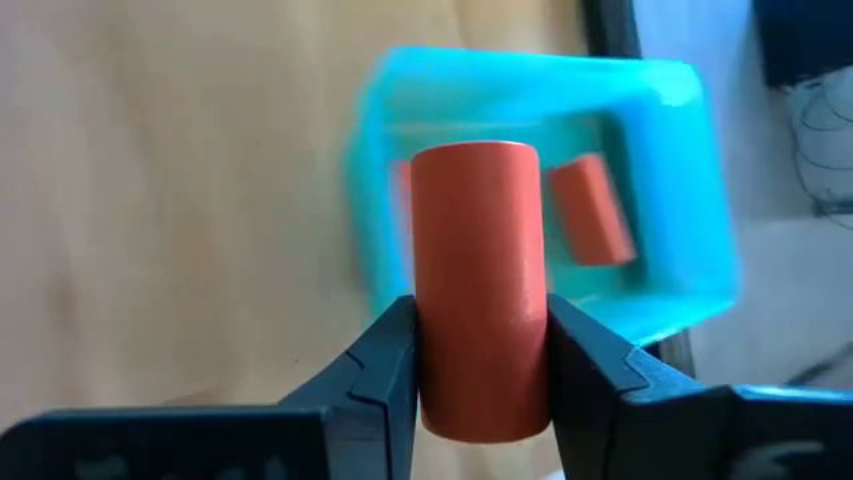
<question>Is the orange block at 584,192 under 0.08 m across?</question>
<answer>Yes</answer>
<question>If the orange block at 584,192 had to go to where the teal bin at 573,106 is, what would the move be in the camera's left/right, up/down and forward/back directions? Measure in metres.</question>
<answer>0.001 m to the left, 0.053 m up, 0.016 m forward</answer>
